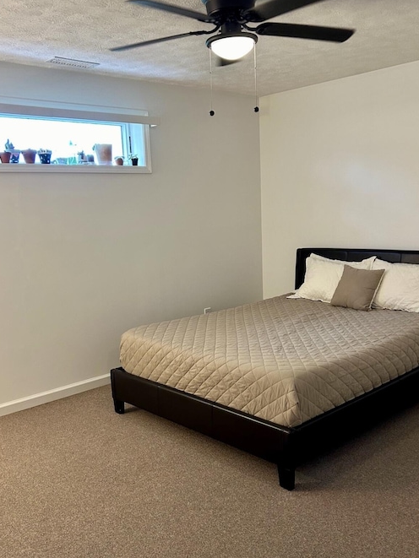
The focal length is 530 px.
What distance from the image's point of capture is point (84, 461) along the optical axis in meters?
3.16

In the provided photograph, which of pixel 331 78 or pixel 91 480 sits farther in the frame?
pixel 331 78

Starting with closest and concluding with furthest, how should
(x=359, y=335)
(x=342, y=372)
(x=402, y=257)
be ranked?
(x=342, y=372) < (x=359, y=335) < (x=402, y=257)

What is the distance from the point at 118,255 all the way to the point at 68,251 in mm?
464

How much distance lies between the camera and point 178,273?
4.96 metres

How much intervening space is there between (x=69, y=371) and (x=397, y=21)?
11.0 feet

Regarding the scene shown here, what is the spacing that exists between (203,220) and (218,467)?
105 inches

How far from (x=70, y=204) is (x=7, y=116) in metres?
0.76

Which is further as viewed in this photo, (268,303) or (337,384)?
(268,303)

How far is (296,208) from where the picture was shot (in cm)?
539

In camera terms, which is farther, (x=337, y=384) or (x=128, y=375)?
(x=128, y=375)

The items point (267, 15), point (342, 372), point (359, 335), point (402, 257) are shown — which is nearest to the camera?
point (267, 15)

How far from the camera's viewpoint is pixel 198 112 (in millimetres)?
5020

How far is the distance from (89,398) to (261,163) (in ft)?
9.75

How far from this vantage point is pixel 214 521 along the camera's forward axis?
253 centimetres

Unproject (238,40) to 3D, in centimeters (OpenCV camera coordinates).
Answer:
(14, -113, 260)

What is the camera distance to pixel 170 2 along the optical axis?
279 cm

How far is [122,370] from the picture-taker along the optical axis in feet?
12.6

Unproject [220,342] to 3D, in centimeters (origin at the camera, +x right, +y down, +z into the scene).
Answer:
(7, 42, 354)

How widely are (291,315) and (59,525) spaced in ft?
7.92

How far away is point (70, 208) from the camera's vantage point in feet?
13.7

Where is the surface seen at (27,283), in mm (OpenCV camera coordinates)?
(-1365, 33, 3975)

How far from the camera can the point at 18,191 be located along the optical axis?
12.8 feet
